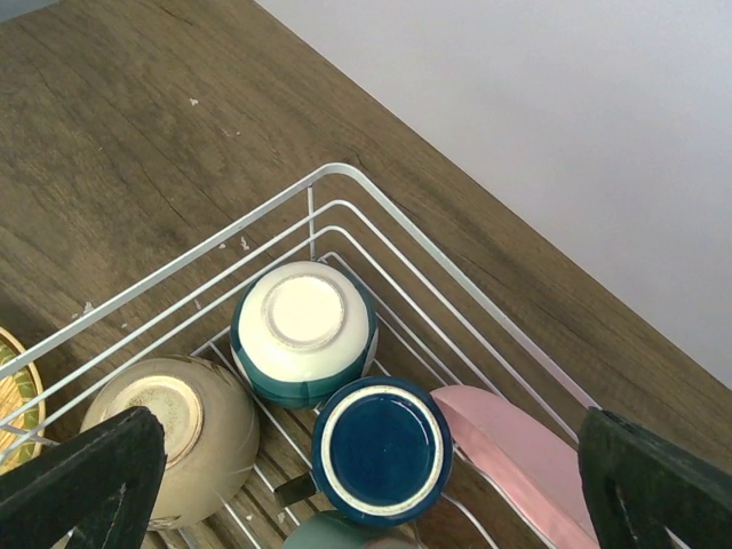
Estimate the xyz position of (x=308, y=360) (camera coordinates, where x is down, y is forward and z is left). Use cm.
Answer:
(5.8, 30.1, 3.7)

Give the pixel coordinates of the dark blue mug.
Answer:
[381,446]

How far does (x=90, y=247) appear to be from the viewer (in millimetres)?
389

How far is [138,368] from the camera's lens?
0.289 metres

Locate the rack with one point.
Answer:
[332,172]

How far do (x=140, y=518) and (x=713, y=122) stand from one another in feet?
1.278

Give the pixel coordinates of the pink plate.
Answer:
(515, 446)

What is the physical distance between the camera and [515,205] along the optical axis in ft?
1.562

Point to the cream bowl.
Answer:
(172, 429)

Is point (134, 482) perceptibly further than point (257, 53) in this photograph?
No

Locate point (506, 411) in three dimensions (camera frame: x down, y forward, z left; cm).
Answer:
(7.3, 23.8, -7.6)

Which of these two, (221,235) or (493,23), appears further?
(493,23)

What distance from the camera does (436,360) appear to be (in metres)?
0.393

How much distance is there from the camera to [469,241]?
457 mm

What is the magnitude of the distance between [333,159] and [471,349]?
241 millimetres

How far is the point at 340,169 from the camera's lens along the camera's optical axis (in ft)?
1.075

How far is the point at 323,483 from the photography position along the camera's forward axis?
0.813ft

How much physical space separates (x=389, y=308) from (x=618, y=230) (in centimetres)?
22.3

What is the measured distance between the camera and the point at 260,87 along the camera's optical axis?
1.646ft

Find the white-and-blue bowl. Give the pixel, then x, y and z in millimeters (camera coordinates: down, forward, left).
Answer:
(303,332), at (39, 304, 41)

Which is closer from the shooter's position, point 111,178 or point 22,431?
point 22,431

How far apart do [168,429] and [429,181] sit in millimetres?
346
